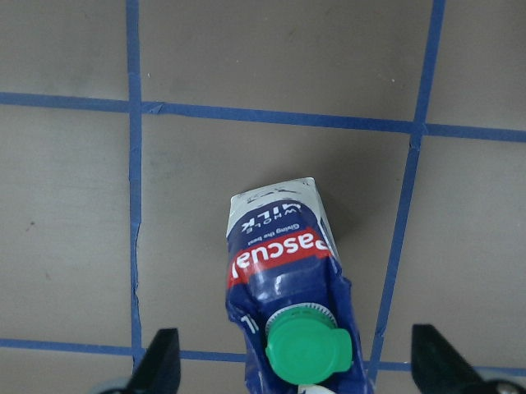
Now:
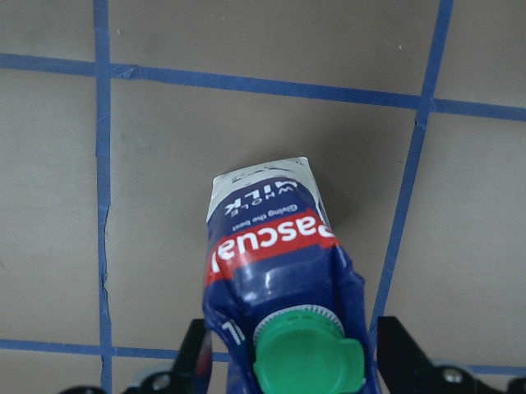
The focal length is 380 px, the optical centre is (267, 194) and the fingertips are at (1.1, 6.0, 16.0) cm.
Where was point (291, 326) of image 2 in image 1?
[294, 319]
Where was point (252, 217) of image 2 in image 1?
[263, 233]
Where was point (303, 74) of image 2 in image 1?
[308, 106]
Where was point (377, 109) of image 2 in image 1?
[375, 134]
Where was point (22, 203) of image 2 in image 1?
[65, 222]
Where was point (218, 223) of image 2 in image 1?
[236, 238]
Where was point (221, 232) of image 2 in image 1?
[239, 246]
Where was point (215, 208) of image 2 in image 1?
[234, 226]
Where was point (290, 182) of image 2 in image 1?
[294, 204]
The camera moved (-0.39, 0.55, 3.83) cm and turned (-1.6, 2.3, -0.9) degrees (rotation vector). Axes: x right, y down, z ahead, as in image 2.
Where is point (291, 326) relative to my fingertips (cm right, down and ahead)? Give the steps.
In image 1: (294, 319)
Lens distortion: small
Without the rotation = (294, 319) rotated by (1.6, -2.3, 0.9) degrees = (277, 307)
Parallax in y = 307 − 326 = -19 px
Pixels from centre = 307 − 194 = 113 px
Depth = (focal length × move down − pixels from centre × move ahead) / parallax = (380 × 0.55 − 113 × 3.83) / (-19) = (209 − 432.79) / (-19) = -223.79 / (-19) = 11.8 cm
Right of the camera = (x − centre x) × depth / focal length = (291 − 267) × 11.8 / 380 = 0.7 cm
Down from the camera = (y − centre y) × depth / focal length = (326 − 194) × 11.8 / 380 = 4.1 cm
Offset = (right, down, depth) − fingertips = (0.7, 4.1, 11.8) − (1.1, 6.0, 16.0) = (-0.4, -1.9, -4.2) cm
Would the fingertips close on that exact spot? no
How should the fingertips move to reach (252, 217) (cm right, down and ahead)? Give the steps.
In image 1: (263, 233)
Lens distortion: small
Without the rotation = (263, 233) rotated by (1.6, -2.3, 0.9) degrees = (247, 222)
Parallax in x = 247 − 252 = -5 px, too small to triangulate
Estimated depth ≈ 15.1 cm
Right of the camera = (x − centre x) × depth / focal length = (252 − 267) × 15.1 / 380 = -0.6 cm
Down from the camera = (y − centre y) × depth / focal length = (217 − 194) × 15.1 / 380 = 0.9 cm
Offset = (right, down, depth) − fingertips = (-0.6, 0.9, 15.1) − (1.1, 6.0, 16.0) = (-1.7, -5.1, -0.9) cm
Would the fingertips close on that exact spot? no
